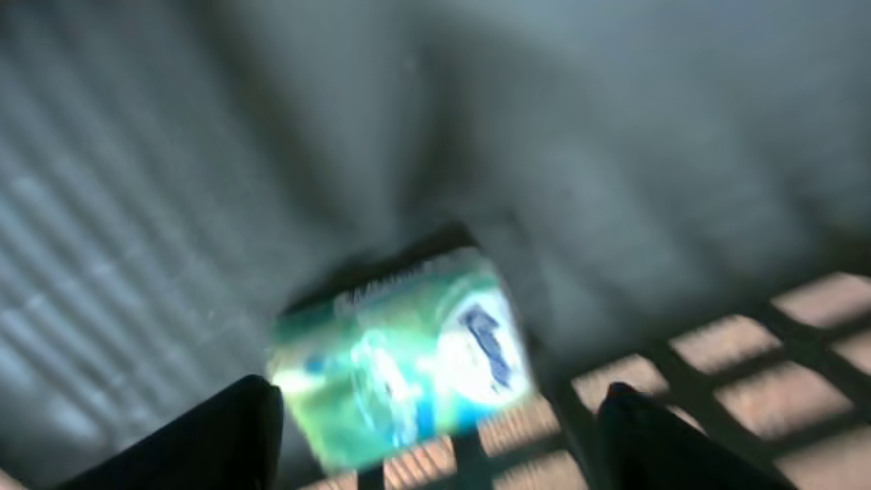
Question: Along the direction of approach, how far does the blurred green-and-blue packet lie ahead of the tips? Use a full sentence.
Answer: Only counting the approach direction, the blurred green-and-blue packet is forward of the fingertip plane by 2.7 cm.

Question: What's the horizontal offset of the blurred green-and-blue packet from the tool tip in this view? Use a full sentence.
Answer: The off-center distance of the blurred green-and-blue packet from the gripper centerline is 0.9 cm to the left.

